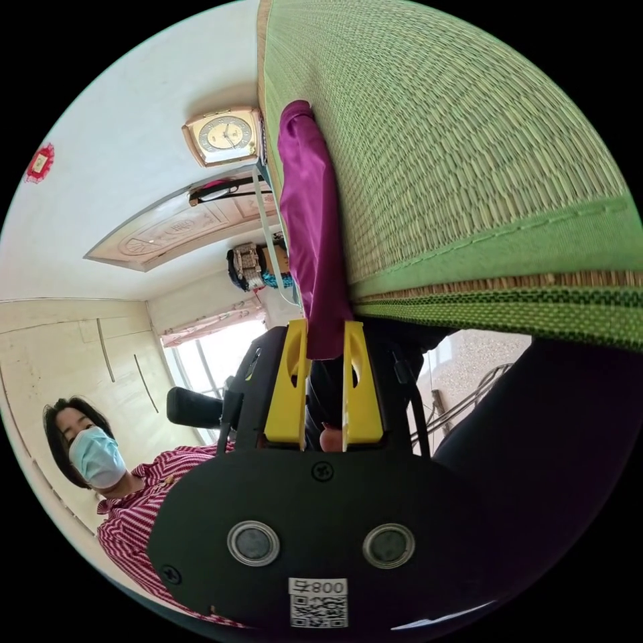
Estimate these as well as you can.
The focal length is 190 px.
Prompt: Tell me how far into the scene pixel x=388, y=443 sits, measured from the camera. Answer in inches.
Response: 2.2 inches

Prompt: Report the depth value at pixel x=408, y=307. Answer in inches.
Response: 3.2 inches

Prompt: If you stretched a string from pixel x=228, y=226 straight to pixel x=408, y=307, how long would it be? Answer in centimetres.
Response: 168.5 centimetres

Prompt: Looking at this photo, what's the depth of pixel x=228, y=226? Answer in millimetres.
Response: 1313 millimetres

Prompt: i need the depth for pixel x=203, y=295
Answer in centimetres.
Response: 209.1 centimetres

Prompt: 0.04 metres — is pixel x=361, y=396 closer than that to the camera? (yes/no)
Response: No

